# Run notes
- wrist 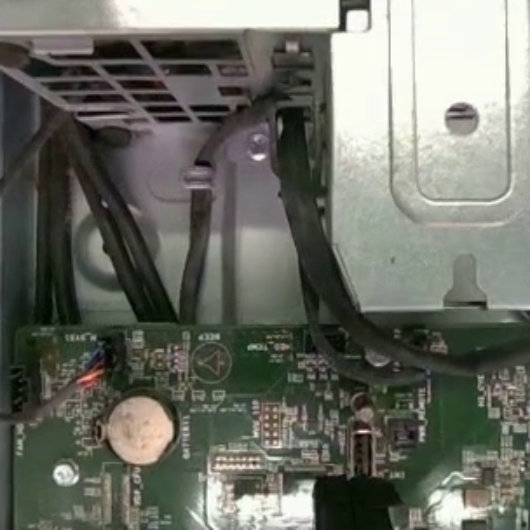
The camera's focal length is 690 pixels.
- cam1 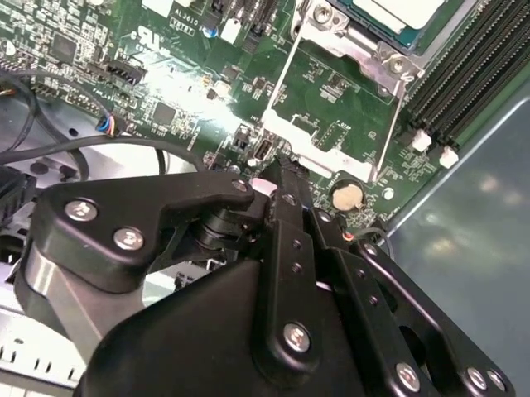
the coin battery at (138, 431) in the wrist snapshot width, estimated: 0.8 in.
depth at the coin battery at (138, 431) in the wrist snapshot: 8.0 in.
